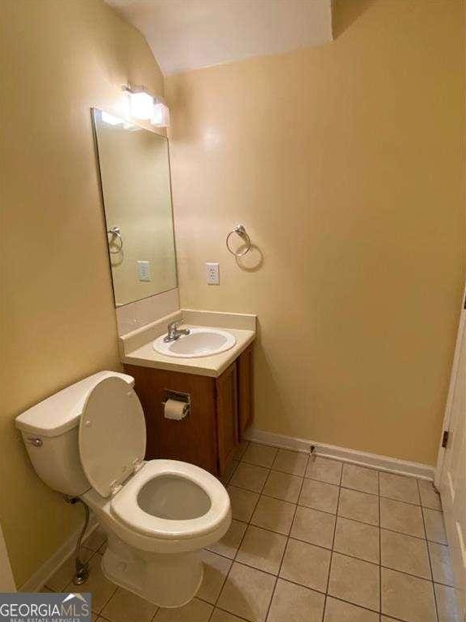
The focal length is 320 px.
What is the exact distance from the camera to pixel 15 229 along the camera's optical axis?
1.13m

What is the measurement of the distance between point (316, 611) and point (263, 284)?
57.2 inches

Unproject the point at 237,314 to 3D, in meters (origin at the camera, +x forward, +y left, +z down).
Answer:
(1.97, -0.03, 0.02)

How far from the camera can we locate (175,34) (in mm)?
1599

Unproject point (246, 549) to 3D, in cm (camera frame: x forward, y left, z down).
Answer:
(145, -6, 107)

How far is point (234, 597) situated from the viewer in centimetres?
126

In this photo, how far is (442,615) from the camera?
1.19 m

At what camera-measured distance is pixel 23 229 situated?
1154mm

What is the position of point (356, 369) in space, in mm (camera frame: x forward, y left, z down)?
(1806, -692, 326)

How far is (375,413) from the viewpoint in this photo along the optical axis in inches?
72.0

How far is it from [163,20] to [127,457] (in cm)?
200

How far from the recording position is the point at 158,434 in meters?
1.70

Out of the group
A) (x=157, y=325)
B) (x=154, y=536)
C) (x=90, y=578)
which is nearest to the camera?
(x=154, y=536)

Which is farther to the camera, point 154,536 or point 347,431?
point 347,431

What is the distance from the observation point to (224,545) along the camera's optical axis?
4.84 ft

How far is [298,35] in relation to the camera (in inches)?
59.2

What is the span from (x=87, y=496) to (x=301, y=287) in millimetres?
1382

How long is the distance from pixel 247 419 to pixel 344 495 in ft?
2.16

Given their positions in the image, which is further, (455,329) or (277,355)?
(277,355)

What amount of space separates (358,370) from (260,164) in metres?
1.25

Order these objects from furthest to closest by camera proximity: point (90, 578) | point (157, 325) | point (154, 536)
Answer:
1. point (157, 325)
2. point (90, 578)
3. point (154, 536)

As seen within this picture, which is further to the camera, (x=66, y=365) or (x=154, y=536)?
(x=66, y=365)

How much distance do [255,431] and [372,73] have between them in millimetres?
2051
